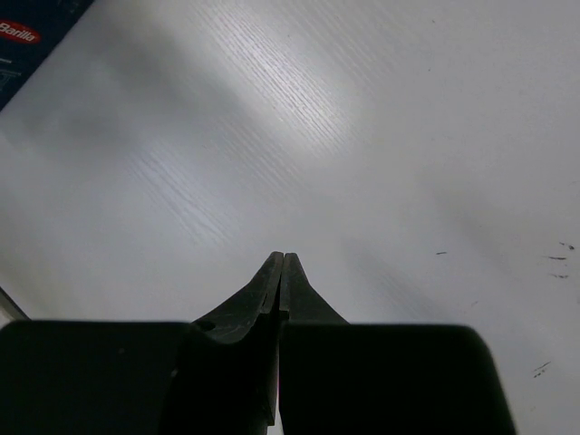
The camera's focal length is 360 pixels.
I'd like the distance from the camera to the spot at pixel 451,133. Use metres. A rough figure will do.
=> 0.26 m
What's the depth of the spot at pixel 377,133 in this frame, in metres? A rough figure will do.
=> 0.27 m
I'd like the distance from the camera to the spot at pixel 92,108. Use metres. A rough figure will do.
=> 0.31 m
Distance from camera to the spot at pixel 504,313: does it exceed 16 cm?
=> yes
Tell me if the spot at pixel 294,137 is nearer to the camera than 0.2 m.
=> no
